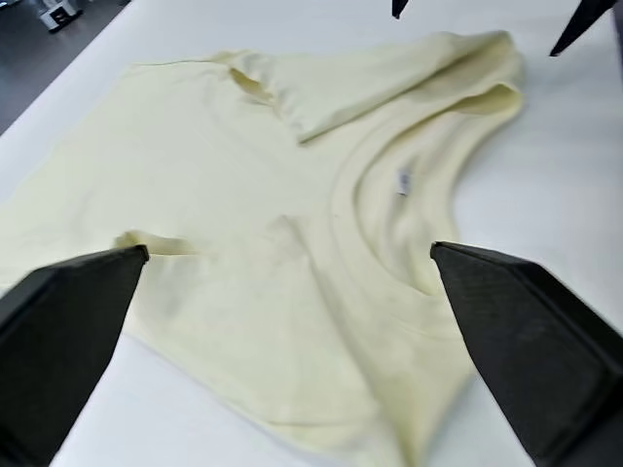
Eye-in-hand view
Query: Relative to the camera, is point x=509, y=294 farther off than the T-shirt seen at x=291, y=185?
Result: no
Query: which of point x=140, y=335 and point x=516, y=372 does the camera see from farther away
Result: It's point x=140, y=335.
Query: How far back from the lens is point x=125, y=185, in metres?
Result: 0.306 m, roughly.
Query: I want to know how far the T-shirt seen at x=291, y=185 is from point x=509, y=294. Measure in metres.
Result: Looks like 0.202 m.
Query: Is point x=136, y=247 more distant from the camera than 0.07 m?
Result: yes
Query: Compute the depth of point x=58, y=301 in camera coordinates. Measure in metres.
Result: Somewhere near 0.063 m.
